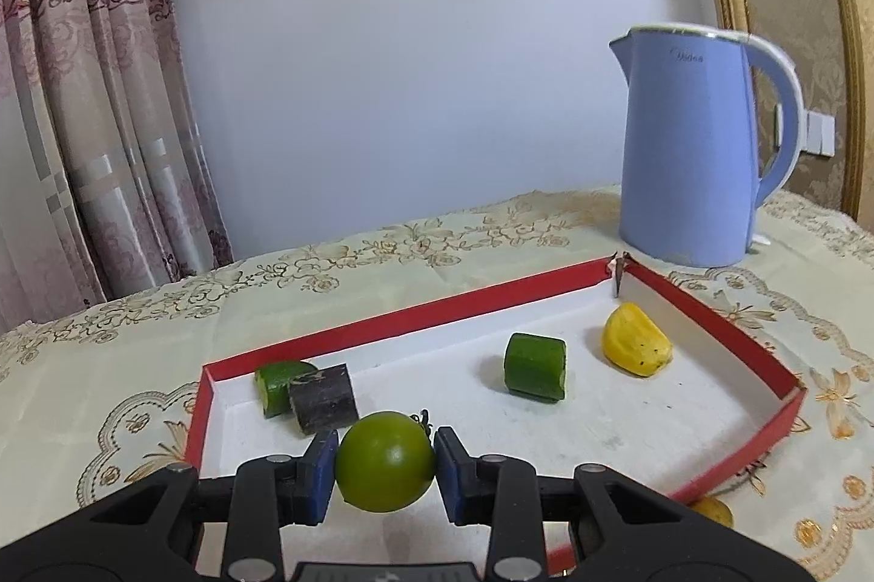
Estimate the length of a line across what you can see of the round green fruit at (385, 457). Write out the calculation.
Physical size ≈ 3.2 cm
Opposite edges: (385, 411), (385, 512)
Apparent size = 512 - 411 = 101 px
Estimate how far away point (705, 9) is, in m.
0.566
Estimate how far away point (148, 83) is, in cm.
79.0
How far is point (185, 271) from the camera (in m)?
0.993
